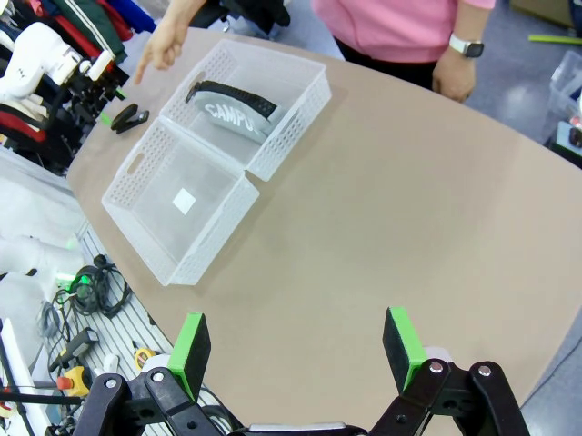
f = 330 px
Q1. What distance separates point (458, 188) from the camera in cm? Digits only.
A1. 41.8

Q2. depth from camera for point (248, 230)
Answer in cm. Digits only.
A2. 53.1

Q3. is point (356, 184) nearer to camera compared to point (153, 348)
A3. Yes

